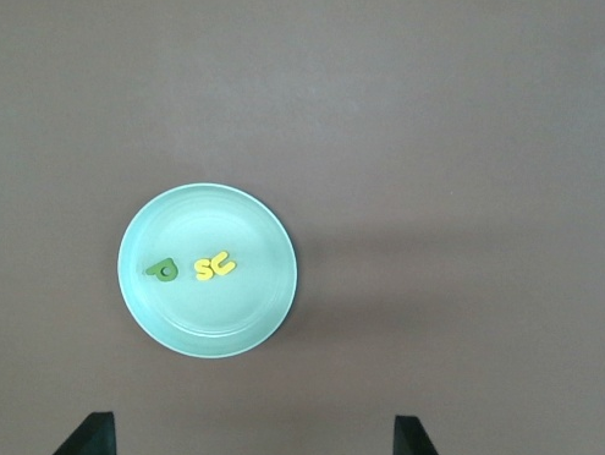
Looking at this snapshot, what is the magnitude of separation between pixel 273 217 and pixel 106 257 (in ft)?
0.670

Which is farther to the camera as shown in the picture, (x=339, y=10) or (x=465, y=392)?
(x=465, y=392)

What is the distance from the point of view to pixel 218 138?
1.718ft

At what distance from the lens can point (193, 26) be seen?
0.508 meters

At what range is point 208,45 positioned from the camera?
1.674ft

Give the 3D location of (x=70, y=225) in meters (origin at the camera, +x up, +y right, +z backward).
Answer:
(0.002, -0.269, -0.539)

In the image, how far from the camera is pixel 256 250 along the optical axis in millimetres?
535

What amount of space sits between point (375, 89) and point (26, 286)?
463 mm

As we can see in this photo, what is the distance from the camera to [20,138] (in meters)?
0.526

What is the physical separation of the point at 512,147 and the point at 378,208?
0.516ft

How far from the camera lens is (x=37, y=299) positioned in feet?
1.808

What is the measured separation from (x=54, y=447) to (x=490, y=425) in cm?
54.7

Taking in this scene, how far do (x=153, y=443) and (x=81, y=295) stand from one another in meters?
0.207

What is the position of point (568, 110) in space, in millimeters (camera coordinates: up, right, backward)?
(123, 283, -514)

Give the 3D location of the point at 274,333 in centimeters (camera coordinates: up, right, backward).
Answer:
(-12.5, -3.3, -55.2)

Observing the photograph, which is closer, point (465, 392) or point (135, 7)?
point (135, 7)

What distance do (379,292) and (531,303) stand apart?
17.4 cm

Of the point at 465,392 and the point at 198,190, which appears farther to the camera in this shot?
the point at 465,392

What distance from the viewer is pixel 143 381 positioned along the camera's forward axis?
563mm

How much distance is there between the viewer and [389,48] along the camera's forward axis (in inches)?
20.01

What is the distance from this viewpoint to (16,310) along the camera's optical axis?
553 millimetres
